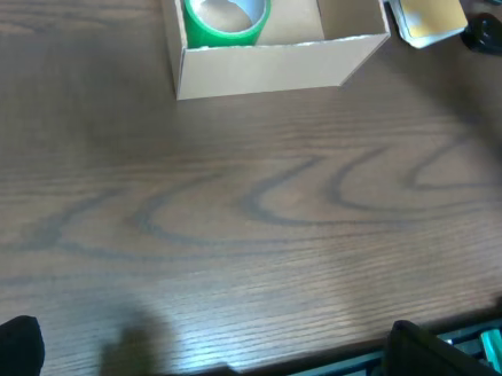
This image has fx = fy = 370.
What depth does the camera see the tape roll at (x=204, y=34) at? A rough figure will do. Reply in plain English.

The camera is separated from the tape roll at (x=204, y=34) by 0.36 m.

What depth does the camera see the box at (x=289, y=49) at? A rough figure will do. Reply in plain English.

The camera is separated from the box at (x=289, y=49) by 0.32 m.

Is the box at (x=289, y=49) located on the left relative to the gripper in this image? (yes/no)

No

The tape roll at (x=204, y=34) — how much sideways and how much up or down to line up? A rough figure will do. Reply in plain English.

Aligning the claw with the tape roll at (x=204, y=34) in the end effector's frame takes 0.01 m to the left and 0.06 m up.

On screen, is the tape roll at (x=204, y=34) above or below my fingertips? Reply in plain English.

The tape roll at (x=204, y=34) appears above the fingertips in the image.

